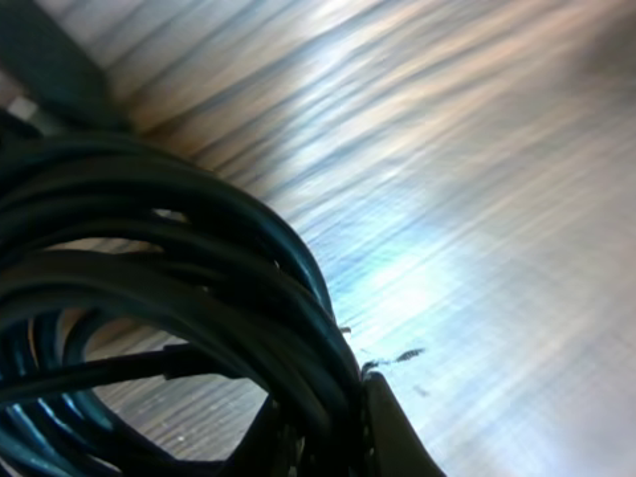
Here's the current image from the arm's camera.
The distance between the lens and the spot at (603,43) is 5.4 inches.
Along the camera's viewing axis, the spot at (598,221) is 6.6 inches out.
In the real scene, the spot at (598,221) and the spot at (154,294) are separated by 6.7 inches, point to point.
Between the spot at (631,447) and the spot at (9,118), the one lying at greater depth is the spot at (631,447).
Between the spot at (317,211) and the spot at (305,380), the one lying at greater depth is the spot at (317,211).
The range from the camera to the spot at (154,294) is 3.2 inches.
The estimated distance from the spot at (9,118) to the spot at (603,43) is 7.0 inches.
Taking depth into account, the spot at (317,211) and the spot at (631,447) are 10.0 inches apart.
